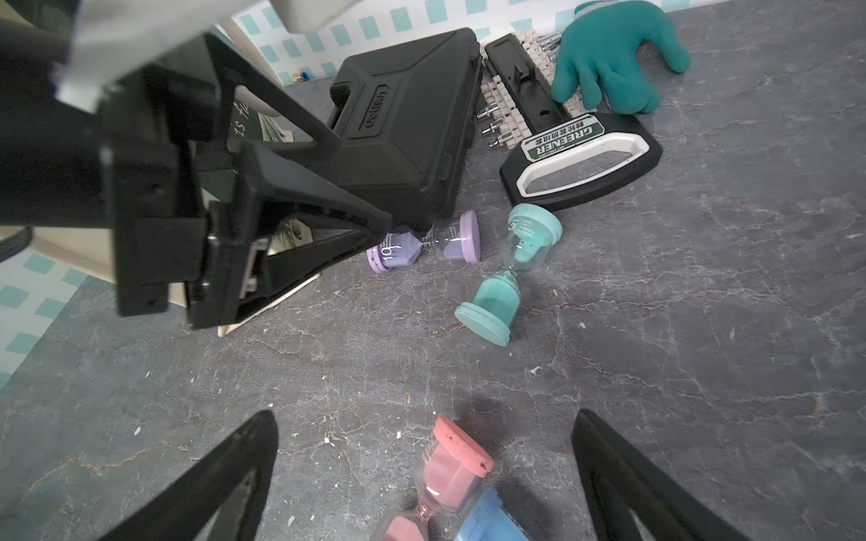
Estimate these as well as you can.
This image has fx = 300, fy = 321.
Q1. To keep away from the green glove at [614, 55], should the gripper head left or head right?
A1. Left

Q2. On the screen, to get to the pink hourglass at [449, 474], which vertical direction does the purple hourglass at [426, 243] need to take?
A2. Down

Q3. Which direction, right or left, would a robot push the pink hourglass at [449, 474] to get it to the green glove at [614, 55]?
A3. Right

Q4. Direction check: does moving the white handle at [581, 159] to the pink hourglass at [449, 474] mean going left or right in the image?
A4. Left

Q5. Thinking about the pink hourglass at [449, 474], would the green glove at [614, 55] need to go farther away from the camera or closer to the camera to end up in the same spot?
A5. Closer

Q6. I need the purple hourglass at [426, 243] at the white handle at [581, 159]. Do I move it left or right in the picture?
A6. Right

Q7. Tell me: is the pink hourglass at [449, 474] closer to or farther from the camera than the white handle at [581, 159]?
A7. Closer

